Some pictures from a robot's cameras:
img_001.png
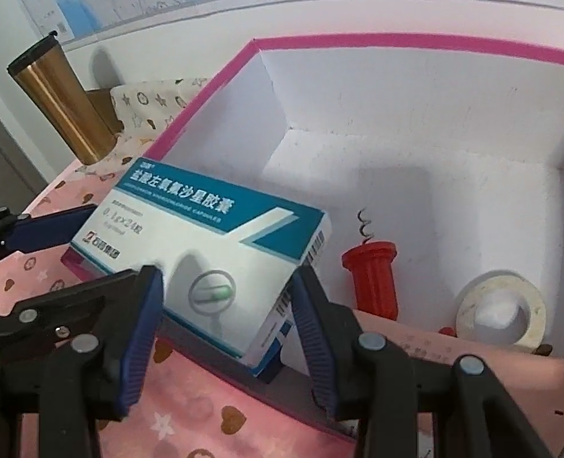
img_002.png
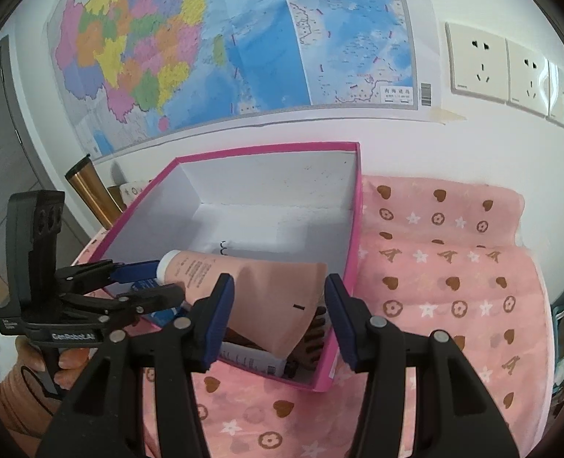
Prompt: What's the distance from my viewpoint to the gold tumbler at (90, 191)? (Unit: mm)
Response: 393

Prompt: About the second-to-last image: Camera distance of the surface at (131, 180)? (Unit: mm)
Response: 171

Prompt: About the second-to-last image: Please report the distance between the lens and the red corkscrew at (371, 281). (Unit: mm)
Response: 207

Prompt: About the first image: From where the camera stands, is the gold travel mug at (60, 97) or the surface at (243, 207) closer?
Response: surface at (243, 207)

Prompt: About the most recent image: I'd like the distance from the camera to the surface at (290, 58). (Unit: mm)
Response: 212

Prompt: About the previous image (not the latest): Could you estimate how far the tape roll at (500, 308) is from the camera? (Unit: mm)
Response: 191

